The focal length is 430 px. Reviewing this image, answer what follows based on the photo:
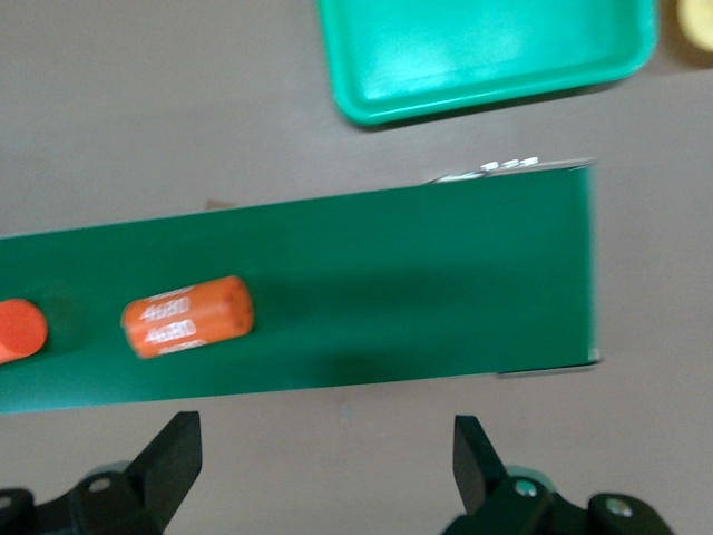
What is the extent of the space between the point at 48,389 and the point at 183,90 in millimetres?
280

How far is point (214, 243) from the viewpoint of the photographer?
0.329 meters

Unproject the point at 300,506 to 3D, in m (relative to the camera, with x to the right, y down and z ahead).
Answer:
(-0.061, 0.246, 0.445)

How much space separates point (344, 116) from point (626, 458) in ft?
1.375

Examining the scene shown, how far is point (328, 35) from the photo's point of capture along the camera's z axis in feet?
1.122

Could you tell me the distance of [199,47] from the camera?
374 millimetres

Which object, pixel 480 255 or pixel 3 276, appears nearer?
pixel 480 255

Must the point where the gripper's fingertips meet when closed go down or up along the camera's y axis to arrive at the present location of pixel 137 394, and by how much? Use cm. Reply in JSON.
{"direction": "down", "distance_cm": 4.3}

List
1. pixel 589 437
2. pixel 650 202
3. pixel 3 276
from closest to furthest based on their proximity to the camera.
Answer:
pixel 3 276
pixel 650 202
pixel 589 437

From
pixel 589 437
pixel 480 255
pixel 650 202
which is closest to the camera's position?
pixel 480 255

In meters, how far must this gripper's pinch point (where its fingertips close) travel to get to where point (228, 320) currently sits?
0.160

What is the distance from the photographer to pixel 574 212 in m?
0.312

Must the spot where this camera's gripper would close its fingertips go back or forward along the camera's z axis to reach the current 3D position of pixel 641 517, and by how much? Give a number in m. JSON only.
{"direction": "back", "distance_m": 0.072}

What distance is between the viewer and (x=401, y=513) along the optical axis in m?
0.439

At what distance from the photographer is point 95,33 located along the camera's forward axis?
37.7 centimetres

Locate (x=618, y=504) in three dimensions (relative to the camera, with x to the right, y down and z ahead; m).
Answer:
(0.058, 0.053, 0.095)

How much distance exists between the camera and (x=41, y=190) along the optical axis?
0.404m

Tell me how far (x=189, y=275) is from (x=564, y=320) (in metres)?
0.289

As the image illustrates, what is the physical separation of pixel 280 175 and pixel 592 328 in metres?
0.287

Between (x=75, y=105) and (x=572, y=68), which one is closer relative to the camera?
(x=572, y=68)

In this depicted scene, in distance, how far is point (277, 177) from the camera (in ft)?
1.275

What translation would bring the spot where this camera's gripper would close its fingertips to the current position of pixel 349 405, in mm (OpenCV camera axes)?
(1, 73, 258)

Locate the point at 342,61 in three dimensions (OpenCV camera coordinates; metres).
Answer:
(-0.014, -0.169, 0.350)

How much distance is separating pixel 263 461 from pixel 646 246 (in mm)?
418

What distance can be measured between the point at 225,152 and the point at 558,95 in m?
0.294

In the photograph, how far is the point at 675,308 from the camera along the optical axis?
386mm
